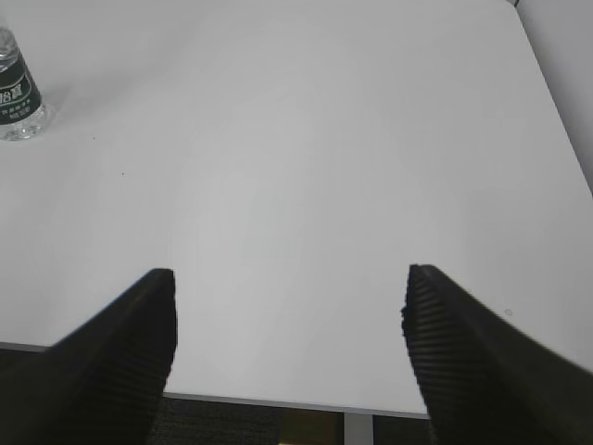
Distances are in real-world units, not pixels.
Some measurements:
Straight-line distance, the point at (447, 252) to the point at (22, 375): 38.0 cm.
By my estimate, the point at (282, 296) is 37.0 cm from the camera.
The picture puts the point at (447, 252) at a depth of 40.8 cm.
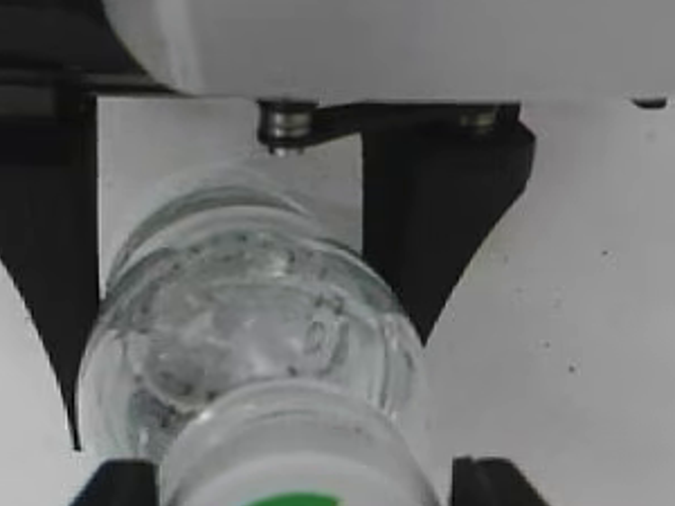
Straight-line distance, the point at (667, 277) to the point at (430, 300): 11.1 cm.
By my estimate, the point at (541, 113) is 29.2 cm from the camera.
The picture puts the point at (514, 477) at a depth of 11.3 cm.
